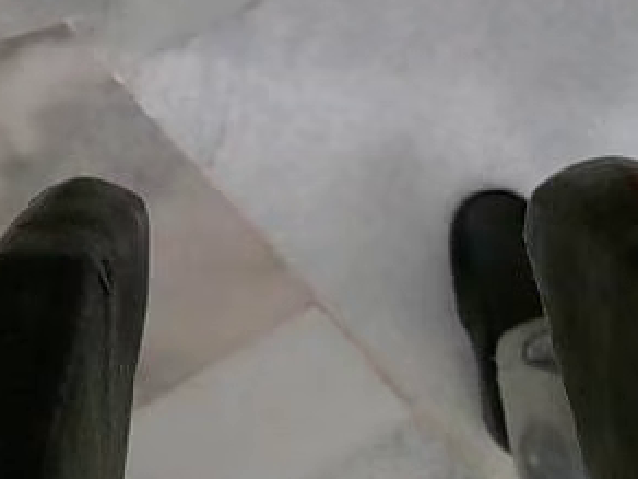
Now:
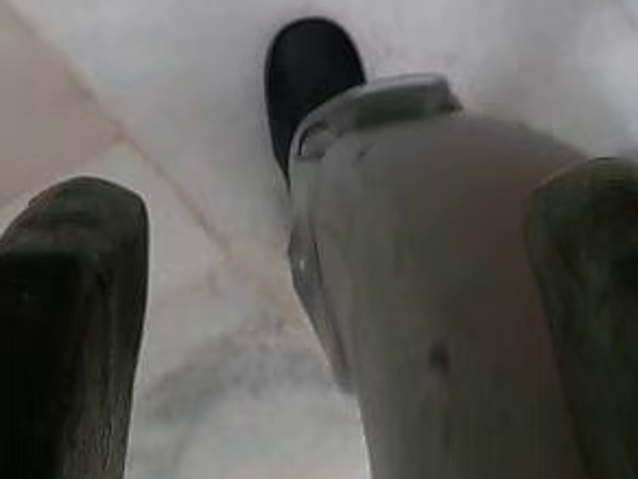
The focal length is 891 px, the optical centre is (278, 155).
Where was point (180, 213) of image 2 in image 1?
[367, 373]
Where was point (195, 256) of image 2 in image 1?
[382, 416]
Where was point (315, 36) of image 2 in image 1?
[496, 206]
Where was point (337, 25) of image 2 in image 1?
[516, 194]
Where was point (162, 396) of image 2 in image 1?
out of view
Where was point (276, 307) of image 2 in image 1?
[463, 466]
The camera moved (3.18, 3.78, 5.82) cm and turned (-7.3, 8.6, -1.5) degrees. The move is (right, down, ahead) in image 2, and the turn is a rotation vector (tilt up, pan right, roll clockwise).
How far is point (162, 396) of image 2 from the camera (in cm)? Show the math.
Same point in image 1: out of view, so can't triangulate
Depth by eye: about 64.9 cm
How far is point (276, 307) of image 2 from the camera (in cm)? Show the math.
Same point in image 1: (463, 466)
Lens distortion: small
Without the rotation = (463, 466) rotated by (7.3, -8.6, 1.5) degrees = (316, 342)
Parallax in x = 316 - 276 = 40 px
Pixels from centre = 316 - 278 = 38 px
Depth = (focal length * move right - pixels from centre * move ahead) / parallax = (891 * 3.18 - 38 * 5.82) / 40 = (2833.38 - 221.16) / 40 = 2612.22 / 40 = 65.3 cm
